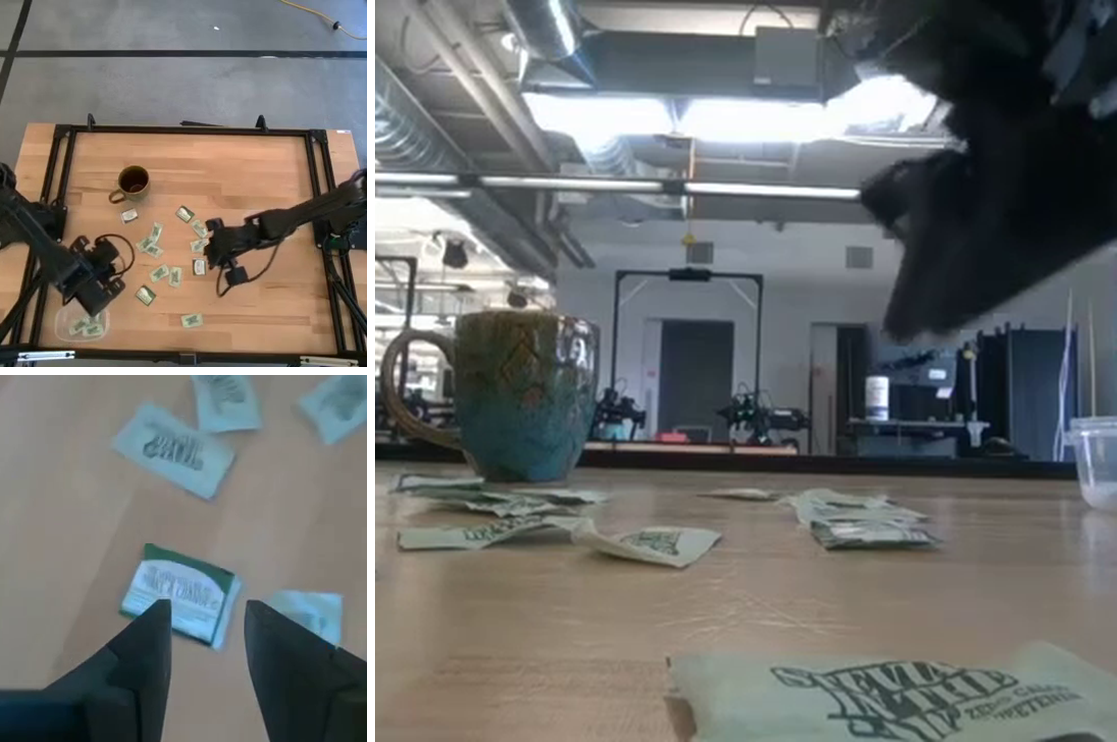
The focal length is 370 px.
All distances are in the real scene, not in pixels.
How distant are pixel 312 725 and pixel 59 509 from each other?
0.530 ft

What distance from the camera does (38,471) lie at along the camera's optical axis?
19.3cm

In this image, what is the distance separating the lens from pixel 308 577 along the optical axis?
193 mm

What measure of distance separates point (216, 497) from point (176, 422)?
0.05m

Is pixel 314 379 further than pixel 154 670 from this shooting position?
Yes

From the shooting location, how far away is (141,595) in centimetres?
18.0

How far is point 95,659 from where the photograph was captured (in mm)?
67

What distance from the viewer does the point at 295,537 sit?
7.80 inches

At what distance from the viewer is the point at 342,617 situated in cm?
19.0

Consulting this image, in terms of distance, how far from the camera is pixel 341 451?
21.4cm

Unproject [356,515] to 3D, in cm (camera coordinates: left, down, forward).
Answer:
(-9.5, -2.4, 20.5)

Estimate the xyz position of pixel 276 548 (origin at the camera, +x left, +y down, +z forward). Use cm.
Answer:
(-4.9, -0.5, 19.6)

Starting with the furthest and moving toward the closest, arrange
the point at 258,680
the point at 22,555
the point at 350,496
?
the point at 350,496
the point at 22,555
the point at 258,680

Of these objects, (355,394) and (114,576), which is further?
(355,394)

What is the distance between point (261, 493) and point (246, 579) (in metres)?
0.05

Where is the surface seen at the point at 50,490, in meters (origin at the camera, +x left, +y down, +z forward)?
(0.070, -0.036, 0.191)

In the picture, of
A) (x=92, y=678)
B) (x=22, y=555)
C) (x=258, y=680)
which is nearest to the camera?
(x=92, y=678)

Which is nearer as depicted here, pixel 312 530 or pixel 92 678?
pixel 92 678

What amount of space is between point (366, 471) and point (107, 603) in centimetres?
16.3

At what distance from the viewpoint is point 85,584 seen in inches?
7.12

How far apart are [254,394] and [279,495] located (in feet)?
0.21

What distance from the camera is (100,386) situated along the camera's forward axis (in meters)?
0.21
